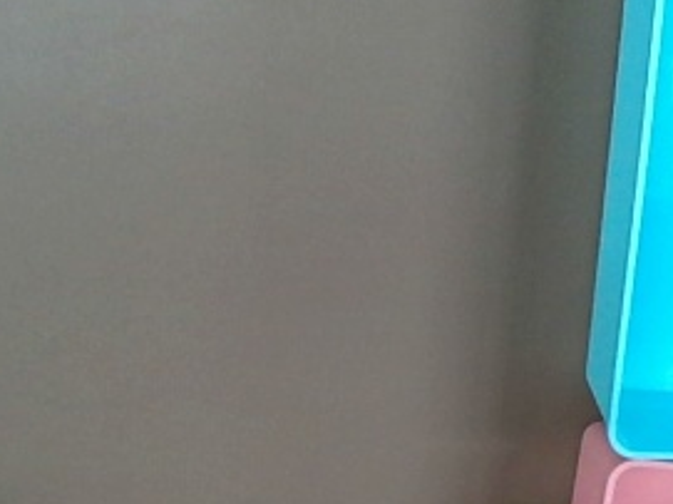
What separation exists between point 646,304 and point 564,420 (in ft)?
0.28

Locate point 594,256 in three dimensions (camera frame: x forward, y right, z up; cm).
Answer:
(56.6, 15.3, -0.3)

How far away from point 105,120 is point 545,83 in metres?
0.25

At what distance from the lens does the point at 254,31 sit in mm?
558

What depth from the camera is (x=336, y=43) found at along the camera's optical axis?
557 mm

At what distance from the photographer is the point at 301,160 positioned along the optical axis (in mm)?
566

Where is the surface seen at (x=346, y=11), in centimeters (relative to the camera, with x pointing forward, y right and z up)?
(55.5, 0.6, 13.2)

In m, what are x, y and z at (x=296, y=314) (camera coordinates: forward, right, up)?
(0.576, -0.023, -0.038)

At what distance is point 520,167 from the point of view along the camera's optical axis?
56.1 centimetres

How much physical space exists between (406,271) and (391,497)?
14.2 centimetres

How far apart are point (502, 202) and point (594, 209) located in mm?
54

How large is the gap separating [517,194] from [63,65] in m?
0.27

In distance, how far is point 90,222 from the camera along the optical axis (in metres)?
0.57

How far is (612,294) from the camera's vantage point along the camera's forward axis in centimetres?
50.5

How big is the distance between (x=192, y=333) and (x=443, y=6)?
0.24m

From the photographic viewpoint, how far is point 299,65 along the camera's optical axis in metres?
0.56

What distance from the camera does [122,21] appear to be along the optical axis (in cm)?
56.0

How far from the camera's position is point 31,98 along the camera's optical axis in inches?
22.34
